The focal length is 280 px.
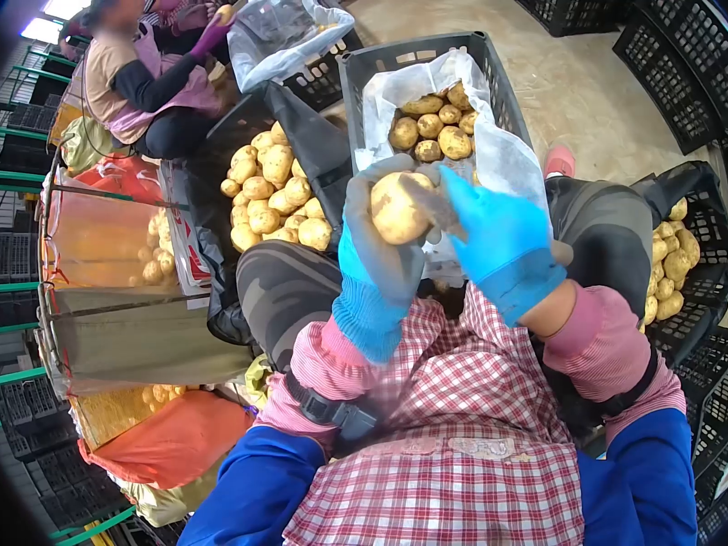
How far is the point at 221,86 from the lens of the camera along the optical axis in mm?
904

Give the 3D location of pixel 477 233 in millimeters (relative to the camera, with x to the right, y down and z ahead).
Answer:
(88, -31, 205)

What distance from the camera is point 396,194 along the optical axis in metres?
0.213

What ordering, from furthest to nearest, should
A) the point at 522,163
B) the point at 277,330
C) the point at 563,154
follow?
the point at 563,154 → the point at 522,163 → the point at 277,330

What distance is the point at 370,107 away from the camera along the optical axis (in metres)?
0.531

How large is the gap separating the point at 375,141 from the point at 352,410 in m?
0.477

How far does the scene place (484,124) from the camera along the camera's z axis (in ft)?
1.358

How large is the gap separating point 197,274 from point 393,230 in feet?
1.893

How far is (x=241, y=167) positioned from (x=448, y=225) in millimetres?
619

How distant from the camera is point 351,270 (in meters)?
0.238

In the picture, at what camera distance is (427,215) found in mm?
223

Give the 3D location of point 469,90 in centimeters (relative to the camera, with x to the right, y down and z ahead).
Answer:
(19.6, -34.9, 42.2)

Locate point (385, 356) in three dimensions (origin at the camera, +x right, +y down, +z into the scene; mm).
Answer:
(21, 81, 265)

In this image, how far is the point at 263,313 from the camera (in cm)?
33.4

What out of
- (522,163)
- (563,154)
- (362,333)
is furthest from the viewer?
(563,154)

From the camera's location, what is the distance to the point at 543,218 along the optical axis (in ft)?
0.650

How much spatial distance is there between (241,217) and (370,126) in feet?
1.349

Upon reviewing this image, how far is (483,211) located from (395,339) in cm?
15.1

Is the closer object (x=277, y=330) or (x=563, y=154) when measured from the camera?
(x=277, y=330)

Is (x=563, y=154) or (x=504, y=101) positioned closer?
(x=504, y=101)

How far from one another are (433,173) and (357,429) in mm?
272

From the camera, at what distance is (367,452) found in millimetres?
224
